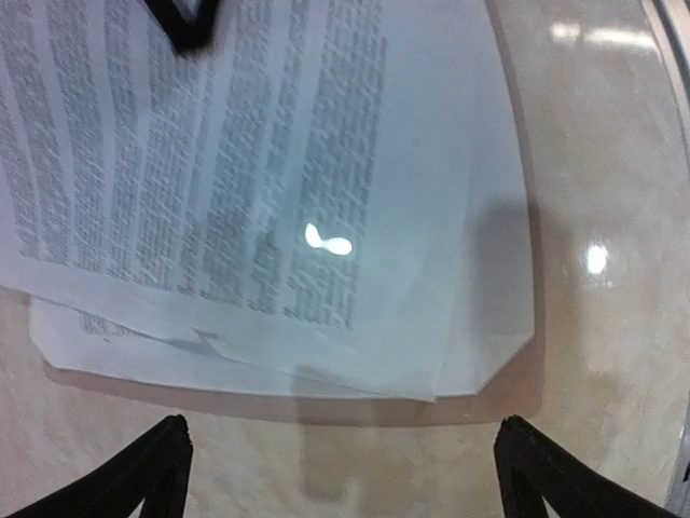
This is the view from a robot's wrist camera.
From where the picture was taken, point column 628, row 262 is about 0.123 m away.
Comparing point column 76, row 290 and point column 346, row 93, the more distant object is point column 76, row 290.
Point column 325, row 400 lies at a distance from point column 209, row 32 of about 0.193 m.
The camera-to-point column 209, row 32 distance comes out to 0.165 m.
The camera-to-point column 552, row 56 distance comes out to 0.130 m.
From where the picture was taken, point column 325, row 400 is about 0.149 m away.
